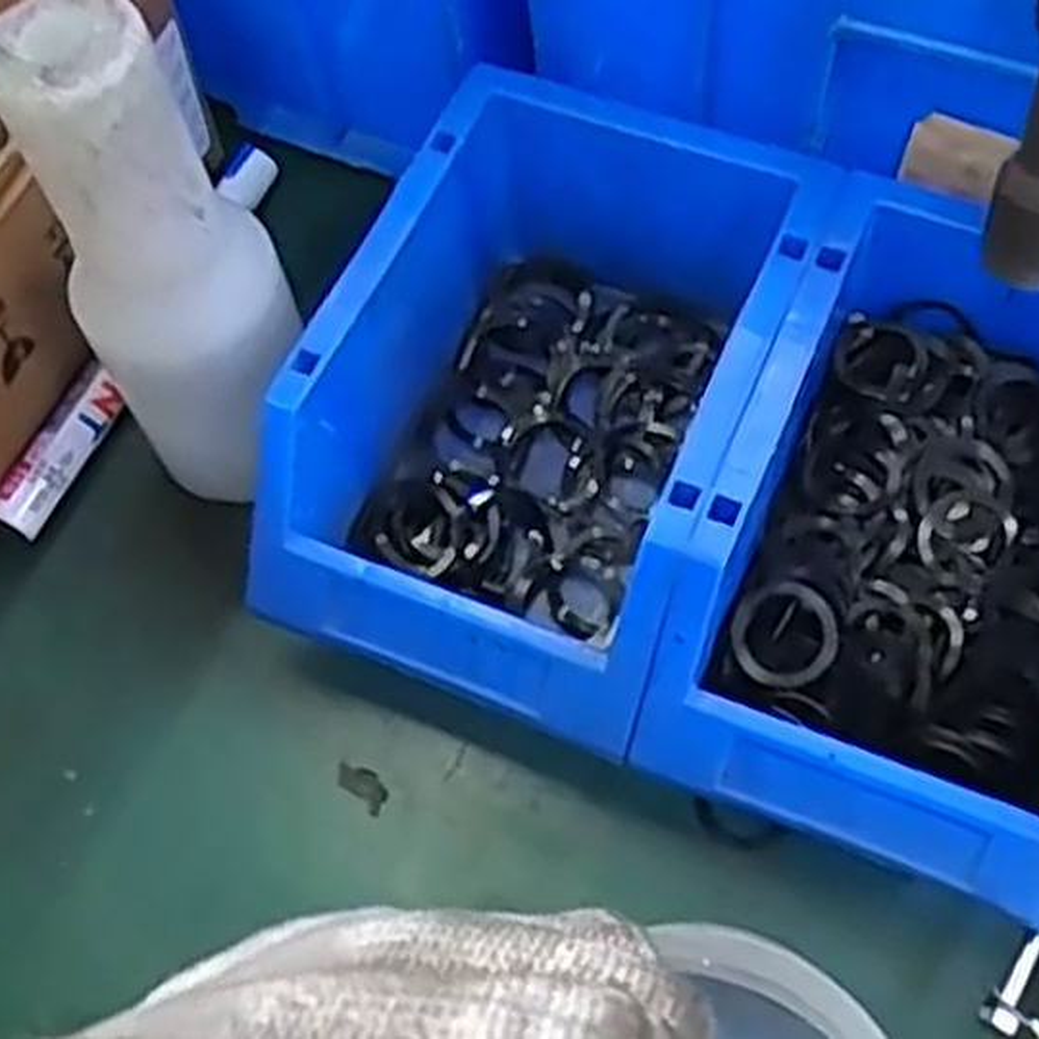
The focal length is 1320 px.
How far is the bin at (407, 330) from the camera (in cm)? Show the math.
Edges: (622, 105), (411, 673)
True span ≈ 16.1 cm
Span in pixels = √((622 - 411)² + (673 - 105)²) = 606 px
Depth = focal length · true span / span in pixels = 1320 · 16.1 / 606 = 35.1 cm
